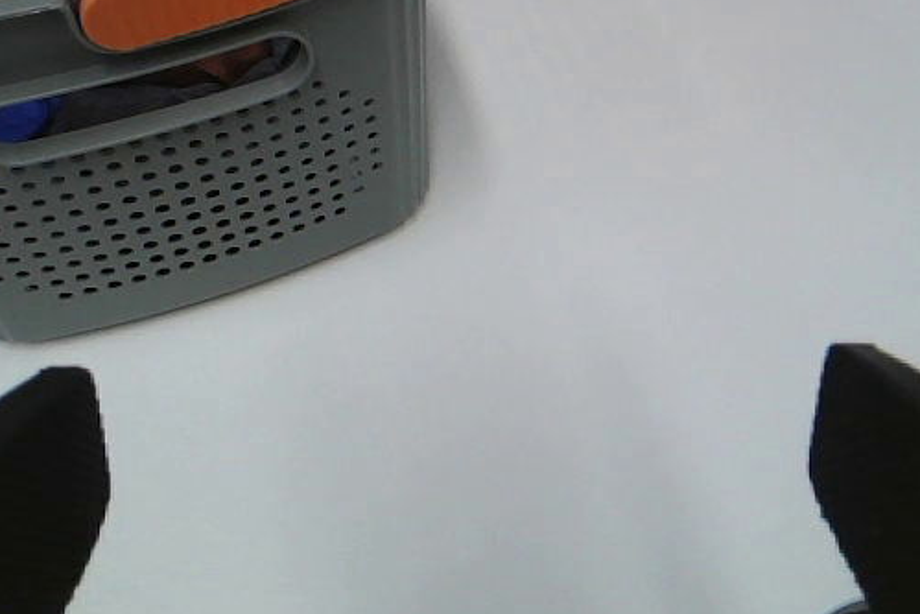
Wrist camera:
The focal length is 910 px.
How should I move, left or right, to get my gripper in line with the grey basket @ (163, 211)?
Answer: Left.
Robot, how far forward along the tool axis is the grey basket from your fingertips? A rough figure will do. Write numbers in words.
Answer: Twenty-four centimetres.
